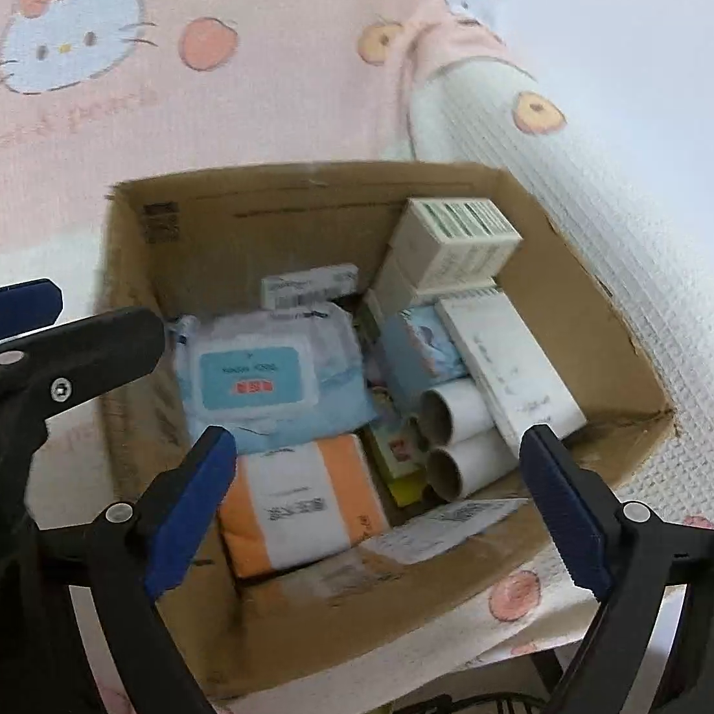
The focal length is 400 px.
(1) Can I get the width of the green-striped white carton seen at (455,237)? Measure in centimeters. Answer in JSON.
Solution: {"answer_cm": 6.7}
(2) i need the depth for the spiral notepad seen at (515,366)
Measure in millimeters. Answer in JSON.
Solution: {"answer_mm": 291}
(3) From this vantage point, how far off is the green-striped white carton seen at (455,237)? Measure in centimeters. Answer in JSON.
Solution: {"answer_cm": 27.1}
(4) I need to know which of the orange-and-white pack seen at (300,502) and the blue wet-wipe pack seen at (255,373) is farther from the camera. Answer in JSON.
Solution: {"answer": "blue wet-wipe pack"}
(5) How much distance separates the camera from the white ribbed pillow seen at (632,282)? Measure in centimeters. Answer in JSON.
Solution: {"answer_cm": 26.0}
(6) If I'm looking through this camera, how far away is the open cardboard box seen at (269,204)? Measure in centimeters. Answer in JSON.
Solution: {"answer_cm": 24.6}
